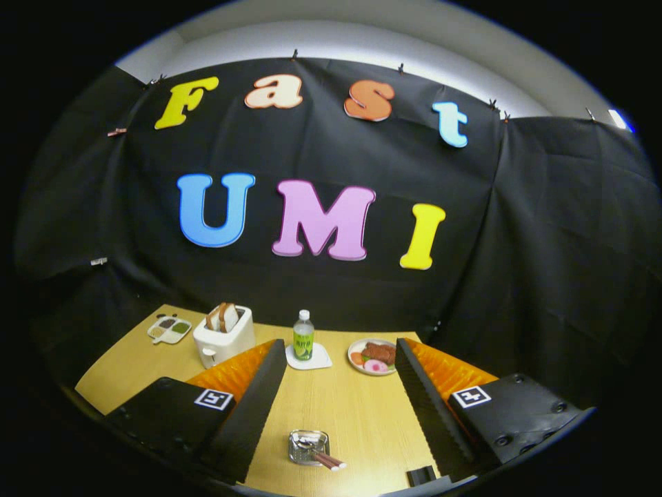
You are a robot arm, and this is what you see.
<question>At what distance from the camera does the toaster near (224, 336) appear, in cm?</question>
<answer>52.4</answer>
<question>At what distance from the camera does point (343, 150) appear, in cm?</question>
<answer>78.6</answer>
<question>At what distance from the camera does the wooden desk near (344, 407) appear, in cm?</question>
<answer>46.2</answer>
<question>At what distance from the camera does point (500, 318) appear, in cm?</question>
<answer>77.1</answer>
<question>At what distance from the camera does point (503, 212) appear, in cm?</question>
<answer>81.4</answer>
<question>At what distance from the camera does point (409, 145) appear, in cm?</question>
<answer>79.5</answer>
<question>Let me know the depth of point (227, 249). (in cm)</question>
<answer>83.8</answer>
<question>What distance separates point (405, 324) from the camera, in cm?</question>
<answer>100.3</answer>
